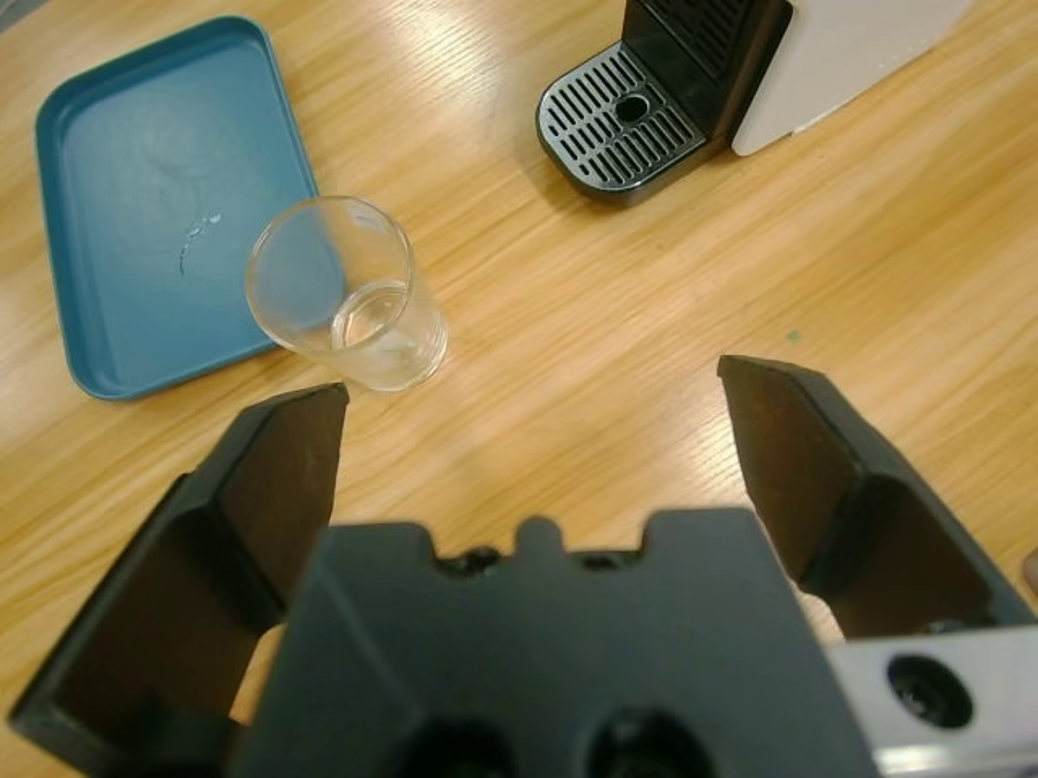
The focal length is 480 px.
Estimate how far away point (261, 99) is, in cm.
31.3
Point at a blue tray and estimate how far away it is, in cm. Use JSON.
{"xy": [162, 196], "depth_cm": 30.4}
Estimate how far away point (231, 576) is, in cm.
7.8
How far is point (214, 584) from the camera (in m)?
0.08
